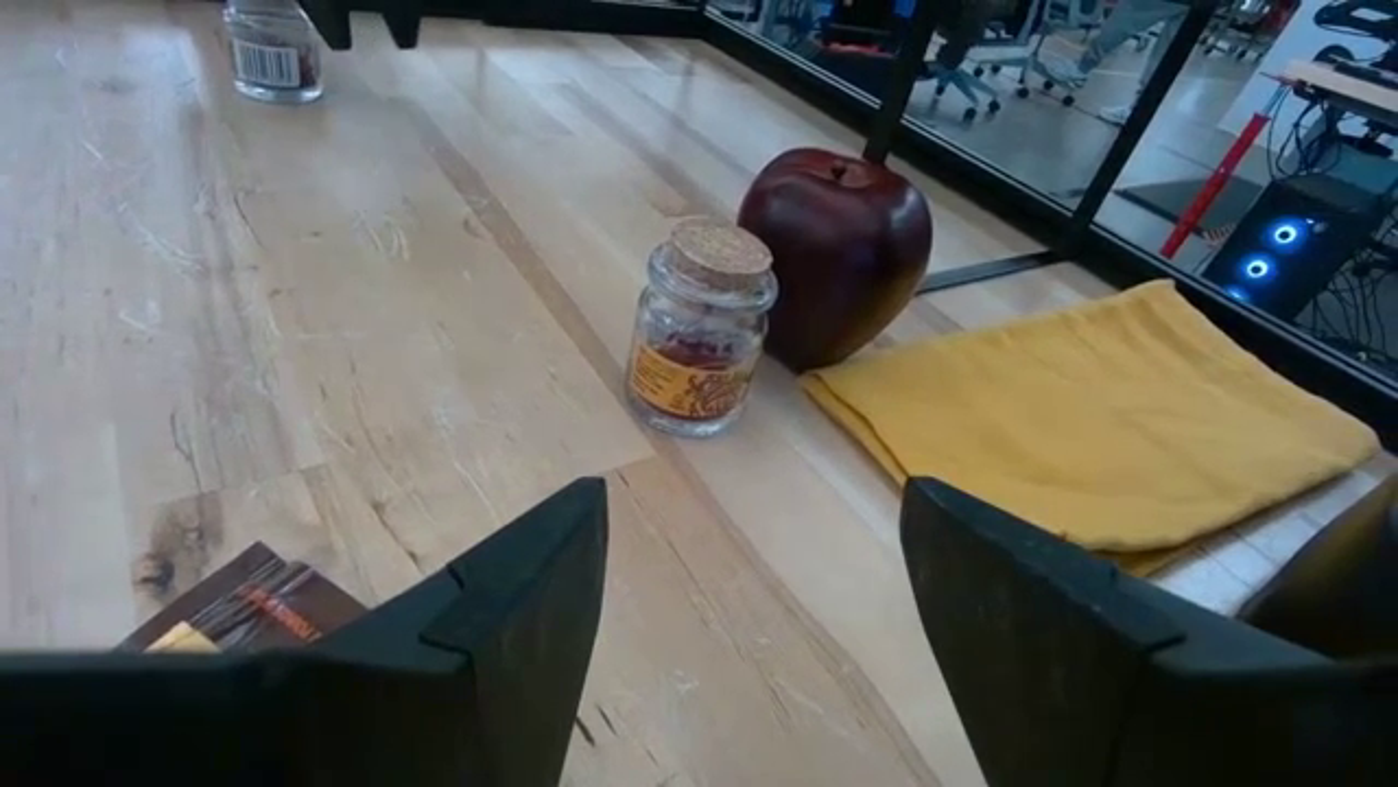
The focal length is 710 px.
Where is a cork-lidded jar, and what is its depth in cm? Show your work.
Pixel: (700, 326)
Edge pixels: (666, 431), (729, 224)
Span in pixels = √((729 − 666)² + (431 − 224)²) = 216 px
Actual span ≈ 6.7 cm
Depth = focal length × actual span ÷ span in pixels = 710 × 6.7 ÷ 216 = 22.0 cm
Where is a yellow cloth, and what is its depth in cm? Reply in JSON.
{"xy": [1093, 416], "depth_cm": 27.6}
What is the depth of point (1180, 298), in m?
0.353
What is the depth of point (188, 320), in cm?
22.1
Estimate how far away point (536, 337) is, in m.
0.252
